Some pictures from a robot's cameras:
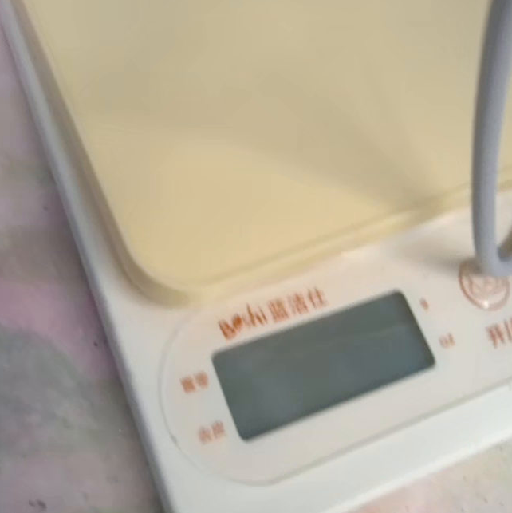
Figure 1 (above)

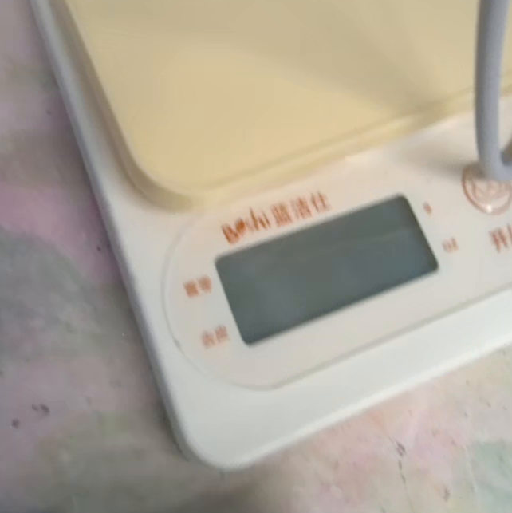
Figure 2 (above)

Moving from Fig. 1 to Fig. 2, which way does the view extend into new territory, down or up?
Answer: down
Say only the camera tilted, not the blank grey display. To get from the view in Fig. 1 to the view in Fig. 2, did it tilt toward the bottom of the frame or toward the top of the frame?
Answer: toward the bottom of the frame
